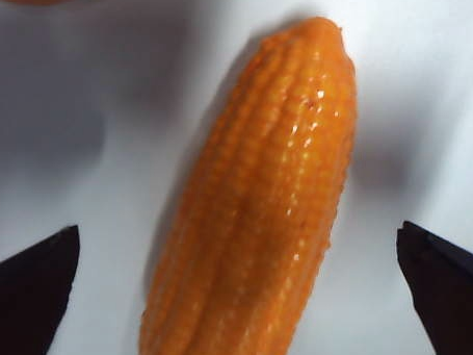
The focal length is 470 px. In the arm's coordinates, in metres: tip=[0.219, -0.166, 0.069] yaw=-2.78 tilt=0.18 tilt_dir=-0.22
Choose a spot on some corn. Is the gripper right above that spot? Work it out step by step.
Corn: at (255, 216)
Spot straight below the gripper: (246, 223)
Offset right in the image ≈ 0.003 m
Offset up in the image ≈ 0.002 m
Image right, in the arm's axes = (cos(yaw), sin(yaw)) = (cos(-2.78), sin(-2.78)) = (-0.935, -0.354)
Image up, in the arm's axes = (-sin(yaw), cos(yaw)) = (0.354, -0.935)
Move = offset right × image right + offset up × image up = 0.003 × (-0.935, -0.354) + 0.002 × (0.354, -0.935) = (-0.002, -0.003) m
New position = tip + move = (0.219, -0.166) + (-0.002, -0.003) = (0.217, -0.169) m
Distance to move = √((-0.002)² + (-0.003)²) = 0.004 m
Lined up (within 0.02 m)? 0.004 < 0.02, so yes
